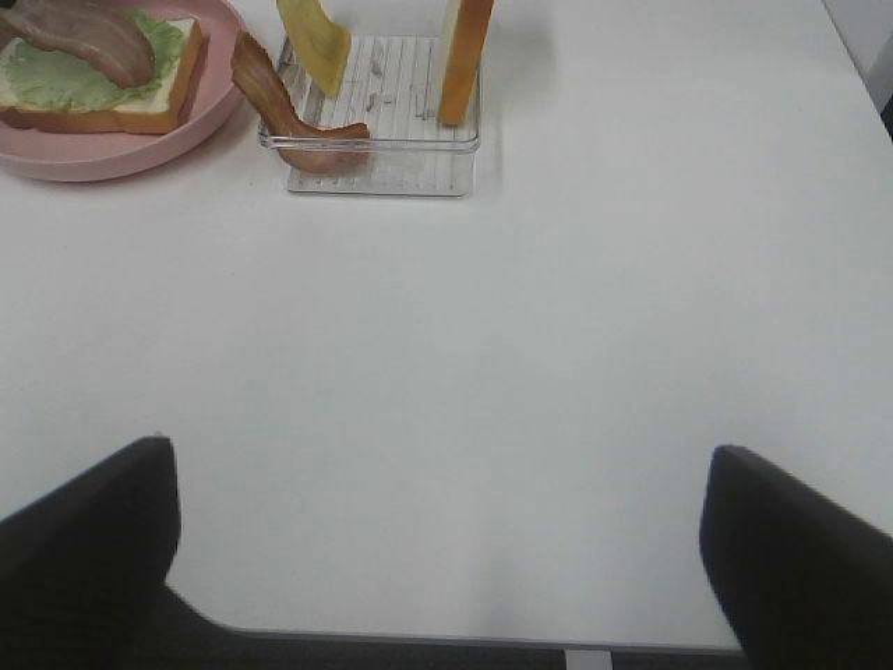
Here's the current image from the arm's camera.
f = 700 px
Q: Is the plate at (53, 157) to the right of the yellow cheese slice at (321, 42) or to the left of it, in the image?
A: left
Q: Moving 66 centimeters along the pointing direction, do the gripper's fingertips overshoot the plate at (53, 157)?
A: yep
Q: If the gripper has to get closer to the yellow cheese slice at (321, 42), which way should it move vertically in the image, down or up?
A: up
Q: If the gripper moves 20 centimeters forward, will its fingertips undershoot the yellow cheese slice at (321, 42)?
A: yep
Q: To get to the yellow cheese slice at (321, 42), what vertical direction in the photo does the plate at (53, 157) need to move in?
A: up
